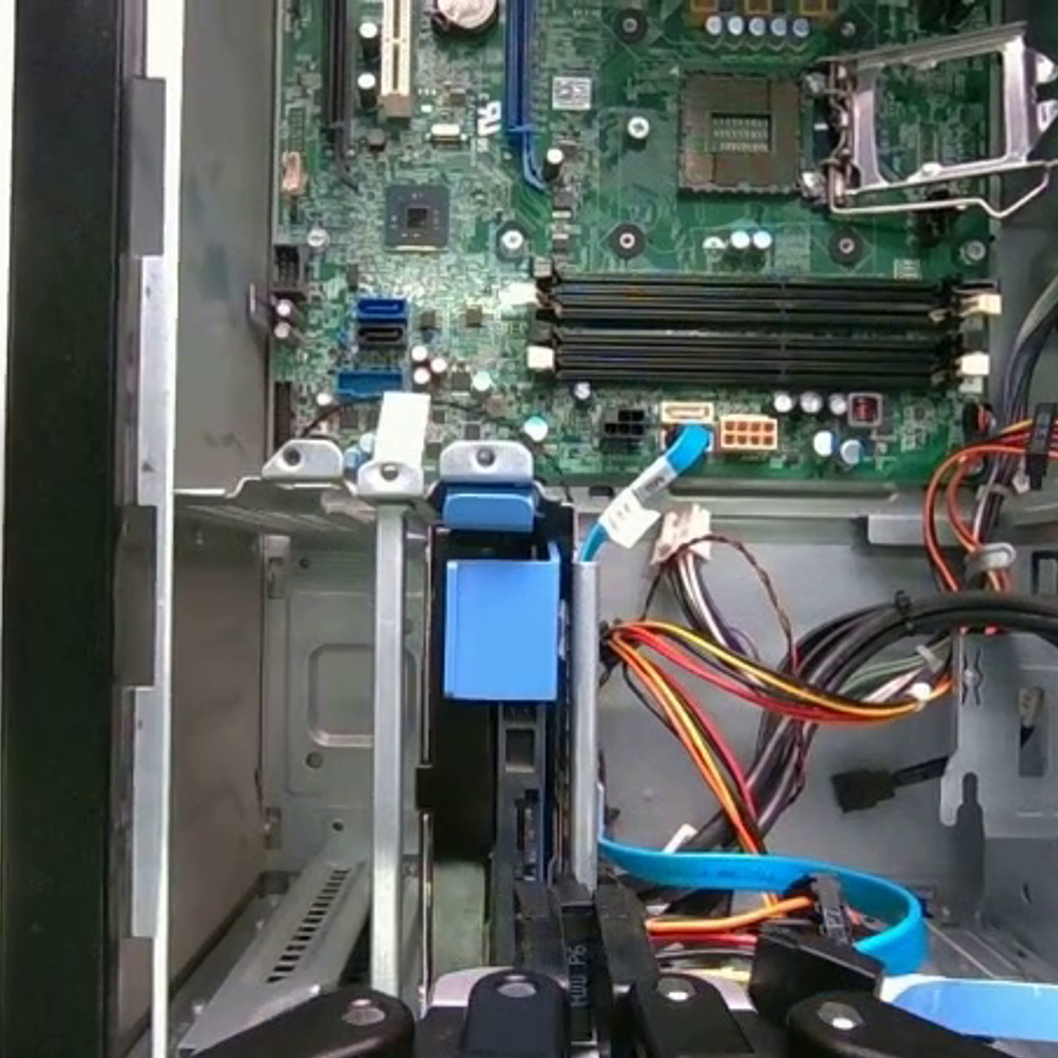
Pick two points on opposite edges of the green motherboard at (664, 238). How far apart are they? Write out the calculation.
Physical span ~ 24.5 cm
Edges: (275, 236), (989, 241)
Apparent span = sqrt((989 - 275)**2 + (241 - 236)**2) = 714 px
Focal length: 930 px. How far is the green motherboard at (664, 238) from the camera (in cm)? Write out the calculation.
Distance from the camera = focal length * physical span / apparent span = 930 * 24.5 / 714 = 31.9 cm
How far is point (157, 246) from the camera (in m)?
0.164
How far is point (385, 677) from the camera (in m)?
0.176
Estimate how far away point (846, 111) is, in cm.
31.2
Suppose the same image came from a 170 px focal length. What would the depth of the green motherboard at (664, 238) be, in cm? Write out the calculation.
Distance from the camera = focal length * physical span / apparent span = 170 * 24.5 / 714 = 5.8 cm
